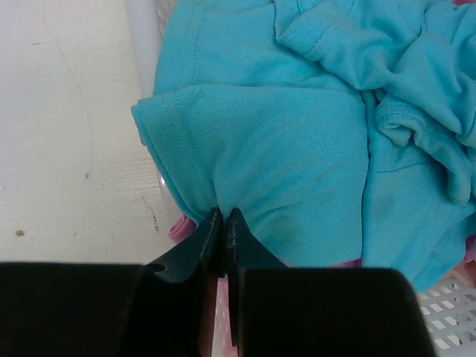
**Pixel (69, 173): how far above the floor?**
It's 0.000 meters up.

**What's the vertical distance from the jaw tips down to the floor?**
The drop is 0.112 meters.

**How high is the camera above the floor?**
The camera is at 0.260 meters.

